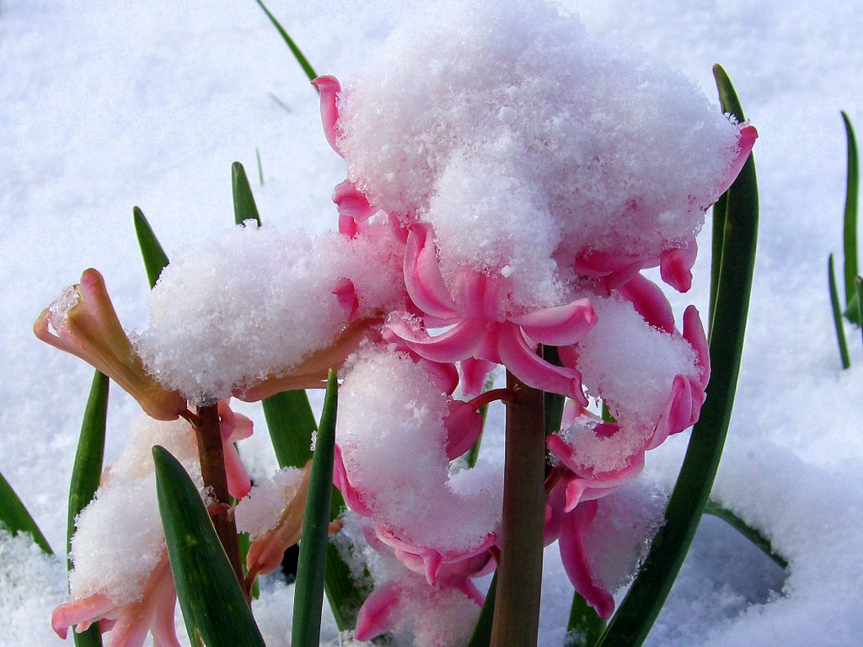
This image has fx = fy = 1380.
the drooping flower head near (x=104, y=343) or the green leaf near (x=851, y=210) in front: drooping flower head
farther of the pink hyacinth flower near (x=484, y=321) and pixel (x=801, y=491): pixel (x=801, y=491)
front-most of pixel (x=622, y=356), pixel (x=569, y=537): pixel (x=622, y=356)
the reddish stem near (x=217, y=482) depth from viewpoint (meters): 0.239
